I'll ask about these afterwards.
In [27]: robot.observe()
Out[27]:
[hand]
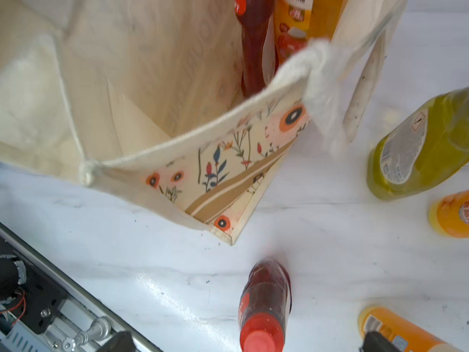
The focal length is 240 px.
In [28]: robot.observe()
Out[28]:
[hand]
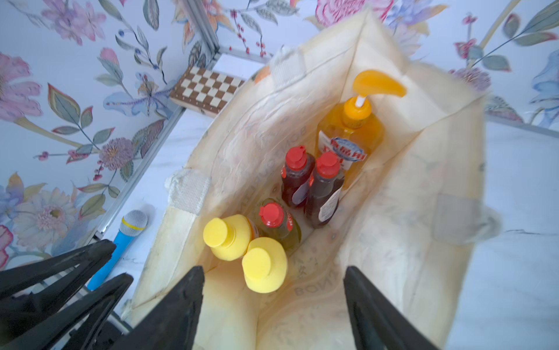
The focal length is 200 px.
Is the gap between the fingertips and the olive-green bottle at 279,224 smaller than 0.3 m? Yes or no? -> Yes
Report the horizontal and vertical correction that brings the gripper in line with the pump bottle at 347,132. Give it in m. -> The alignment correction needed for the pump bottle at 347,132 in the gripper's frame is 0.103 m to the right and 0.006 m up.
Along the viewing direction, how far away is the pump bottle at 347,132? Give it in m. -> Along the camera's viewing axis, the pump bottle at 347,132 is 0.274 m out.
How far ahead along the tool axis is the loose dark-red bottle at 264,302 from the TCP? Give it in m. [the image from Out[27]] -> Along where the gripper points, the separation between its tips and the loose dark-red bottle at 264,302 is 0.081 m.
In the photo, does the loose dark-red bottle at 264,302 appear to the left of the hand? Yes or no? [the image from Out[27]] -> No
